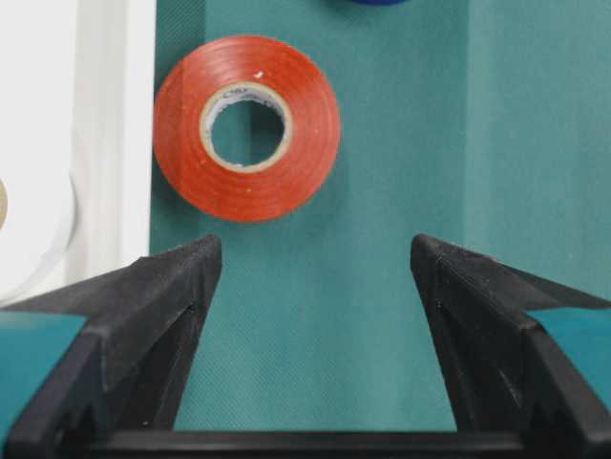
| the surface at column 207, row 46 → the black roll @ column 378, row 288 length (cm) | No black roll in view. |
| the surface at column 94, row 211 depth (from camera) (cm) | 25.0 |
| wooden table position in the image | Wooden table not visible. |
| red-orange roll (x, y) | column 246, row 125 |
